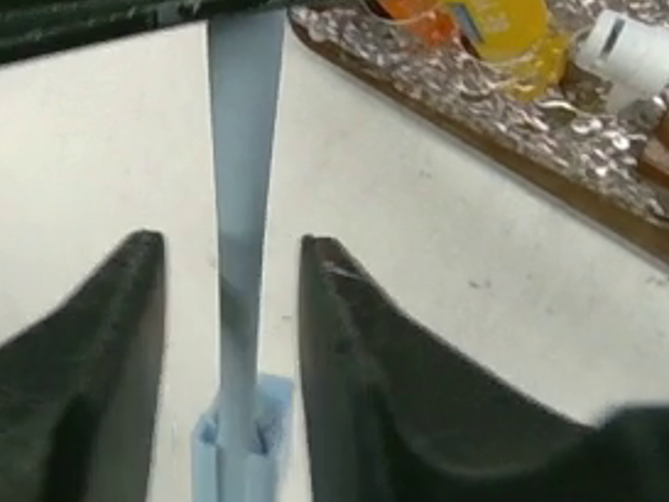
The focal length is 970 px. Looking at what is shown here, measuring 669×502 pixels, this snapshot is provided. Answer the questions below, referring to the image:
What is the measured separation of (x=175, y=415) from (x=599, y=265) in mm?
232

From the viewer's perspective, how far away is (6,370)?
0.295ft

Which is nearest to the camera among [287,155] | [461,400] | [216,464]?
[461,400]

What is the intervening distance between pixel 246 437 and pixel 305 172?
13.48 inches

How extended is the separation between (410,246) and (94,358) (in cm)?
38.9

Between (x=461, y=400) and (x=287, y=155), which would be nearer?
(x=461, y=400)

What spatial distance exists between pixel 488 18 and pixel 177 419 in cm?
28.3

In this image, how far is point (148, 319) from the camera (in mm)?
121

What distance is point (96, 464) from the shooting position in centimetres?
8.3

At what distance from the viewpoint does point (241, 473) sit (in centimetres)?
17.8

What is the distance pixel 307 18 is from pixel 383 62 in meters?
0.044

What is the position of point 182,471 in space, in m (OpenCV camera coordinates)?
(-0.080, 0.114, 0.514)

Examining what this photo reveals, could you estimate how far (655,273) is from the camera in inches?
16.86

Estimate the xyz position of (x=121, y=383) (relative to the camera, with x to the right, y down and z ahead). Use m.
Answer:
(-0.021, 0.013, 0.096)

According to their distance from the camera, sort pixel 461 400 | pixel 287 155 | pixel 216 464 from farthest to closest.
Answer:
pixel 287 155, pixel 216 464, pixel 461 400

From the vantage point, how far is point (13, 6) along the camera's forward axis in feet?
0.416

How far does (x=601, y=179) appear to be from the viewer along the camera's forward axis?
0.352 meters

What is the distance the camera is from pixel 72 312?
10.7 cm

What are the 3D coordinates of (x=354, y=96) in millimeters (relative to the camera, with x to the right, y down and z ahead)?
(10, -81, 502)

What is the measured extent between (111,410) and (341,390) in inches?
0.85

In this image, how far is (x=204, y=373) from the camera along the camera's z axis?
517 mm
